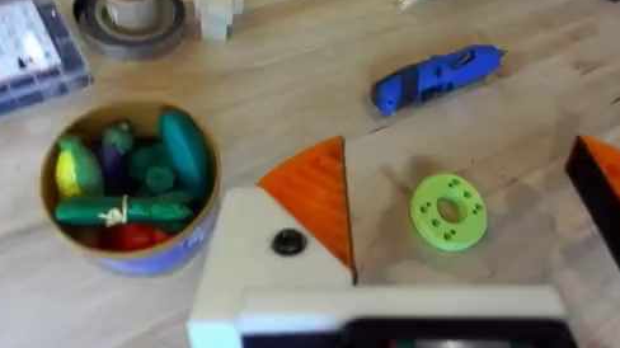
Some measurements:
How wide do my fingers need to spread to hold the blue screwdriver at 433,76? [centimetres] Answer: 4.8 cm
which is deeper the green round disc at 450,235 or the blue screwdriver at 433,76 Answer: the blue screwdriver
